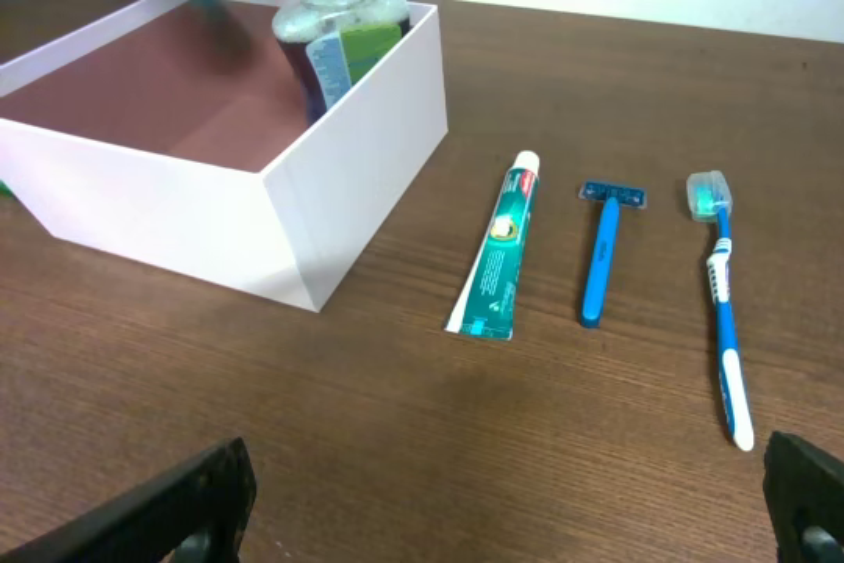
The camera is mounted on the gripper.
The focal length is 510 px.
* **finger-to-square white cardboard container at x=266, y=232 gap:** 183 millimeters
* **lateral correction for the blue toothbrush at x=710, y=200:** right
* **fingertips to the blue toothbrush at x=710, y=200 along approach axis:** 245 millimeters
